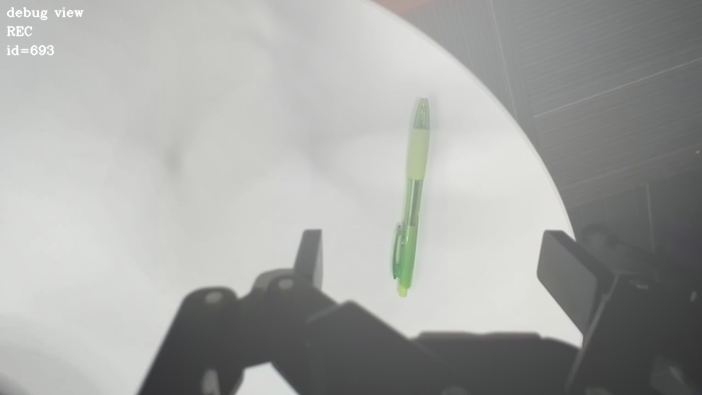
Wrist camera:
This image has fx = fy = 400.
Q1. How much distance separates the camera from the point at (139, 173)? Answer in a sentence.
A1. The image puts the point at (139, 173) at a depth of 25.5 cm.

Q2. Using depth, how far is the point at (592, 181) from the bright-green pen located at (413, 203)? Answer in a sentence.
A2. The direct distance between the point at (592, 181) and the bright-green pen located at (413, 203) works out to 113.2 cm.

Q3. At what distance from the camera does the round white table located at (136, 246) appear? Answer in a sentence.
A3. From the viewpoint of this photo, the round white table located at (136, 246) is 27.5 cm away.

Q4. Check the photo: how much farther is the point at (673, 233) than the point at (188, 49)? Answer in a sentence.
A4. Taking the point at (188, 49) as the reference, the point at (673, 233) is farther away by 102.8 cm.

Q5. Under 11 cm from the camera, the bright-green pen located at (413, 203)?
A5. no

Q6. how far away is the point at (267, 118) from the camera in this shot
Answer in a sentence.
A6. Relative to the camera, the point at (267, 118) sits at a depth of 24.3 cm.

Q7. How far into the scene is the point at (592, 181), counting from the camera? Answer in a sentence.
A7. The distance from the camera to the point at (592, 181) is 116.8 cm.

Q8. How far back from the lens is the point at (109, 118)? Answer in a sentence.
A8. The camera sees the point at (109, 118) at a depth of 24.0 cm.

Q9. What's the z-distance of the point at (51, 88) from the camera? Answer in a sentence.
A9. From where the picture was taken, the point at (51, 88) is about 23.3 cm away.

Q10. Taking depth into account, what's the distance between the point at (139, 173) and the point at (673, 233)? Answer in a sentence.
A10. The segment joining the point at (139, 173) and the point at (673, 233) has a length of 151.2 cm.

